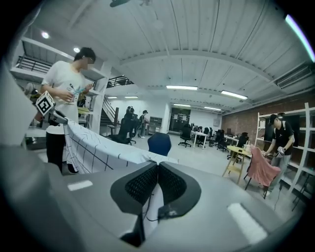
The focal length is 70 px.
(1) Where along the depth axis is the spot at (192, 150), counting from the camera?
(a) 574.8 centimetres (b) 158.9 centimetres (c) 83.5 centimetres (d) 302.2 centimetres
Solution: (d)
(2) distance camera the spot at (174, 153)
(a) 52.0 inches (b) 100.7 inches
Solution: (b)
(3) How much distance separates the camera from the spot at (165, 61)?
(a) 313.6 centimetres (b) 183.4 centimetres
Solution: (b)
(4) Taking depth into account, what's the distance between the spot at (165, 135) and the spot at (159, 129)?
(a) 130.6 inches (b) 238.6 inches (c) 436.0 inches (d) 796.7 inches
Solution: (a)
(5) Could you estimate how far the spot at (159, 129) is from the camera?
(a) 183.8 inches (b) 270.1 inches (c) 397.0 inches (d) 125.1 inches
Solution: (a)
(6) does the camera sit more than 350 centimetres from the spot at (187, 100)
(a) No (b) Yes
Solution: (b)
